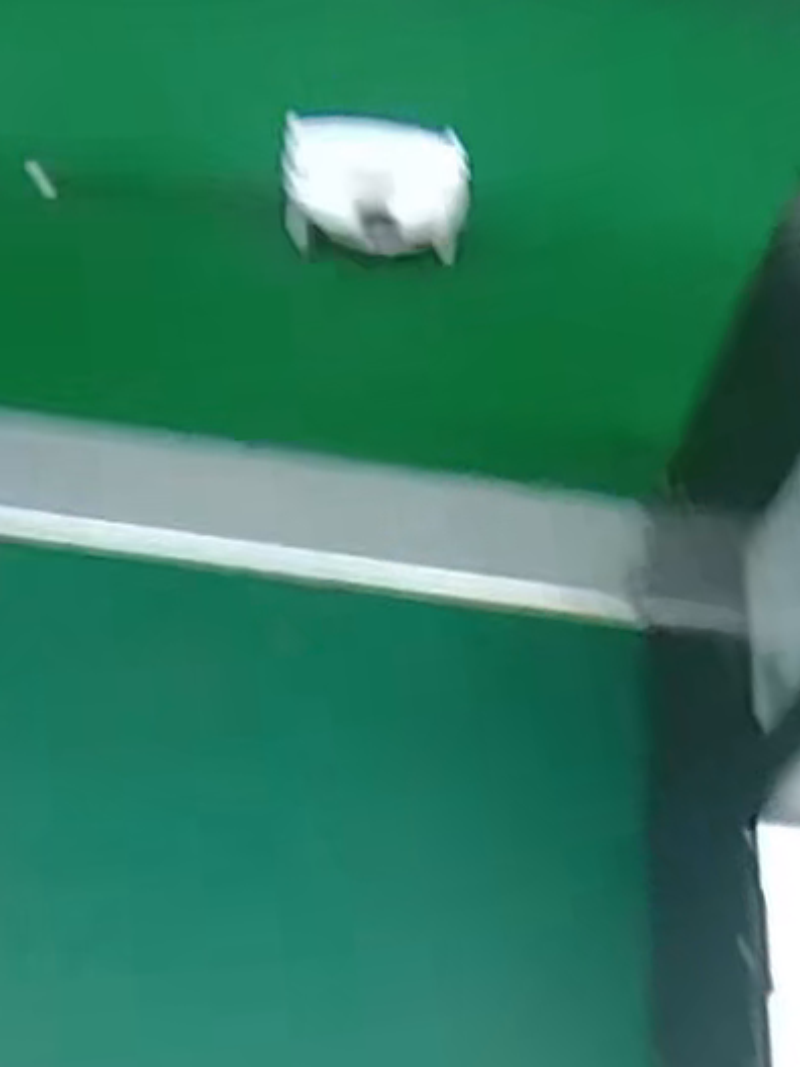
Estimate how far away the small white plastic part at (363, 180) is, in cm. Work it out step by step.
Endpoints: (281, 185), (470, 185)
Physical span ≈ 6.6 cm
Span in pixels = 470 − 281 = 189 px
Focal length ≈ 1380 px
Depth = focal length × physical span / span in pixels = 1380 × 6.6 / 189 = 48.2 cm
